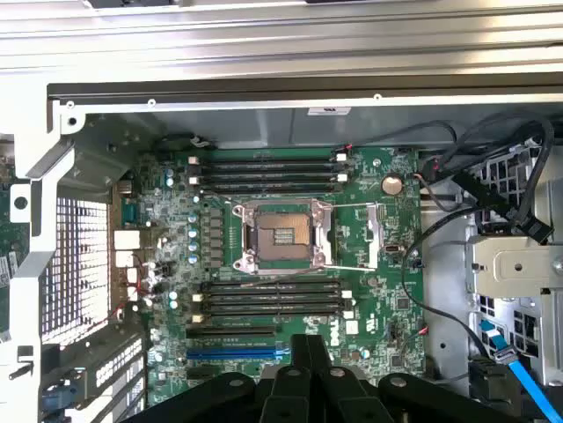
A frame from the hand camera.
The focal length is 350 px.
**What's the camera's distance to pixel (448, 303)?
1: 14 inches 2: 9 inches**
1: 14 inches

**what depth is pixel (395, 157) at
1: 7 inches 2: 14 inches 3: 27 inches 4: 53 inches**
2: 14 inches

**Which is closest to the camera between pixel (471, 63) and pixel (48, 404)?
1: pixel (48, 404) 2: pixel (471, 63)**
1: pixel (48, 404)

**Distance between pixel (448, 303) and pixel (347, 208) please
1: 6 inches 2: 2 inches 3: 3 inches**
1: 6 inches

**Tell me how far into the scene pixel (363, 228) sits, measured from the camera.
1: 8 inches 2: 14 inches 3: 4 inches**
2: 14 inches

**How far into the scene is pixel (347, 208), counting from the camera?
1: 27 inches 2: 14 inches**
2: 14 inches

**Camera distance of pixel (278, 272)?
1: 3 inches 2: 14 inches 3: 7 inches 4: 30 inches**
2: 14 inches

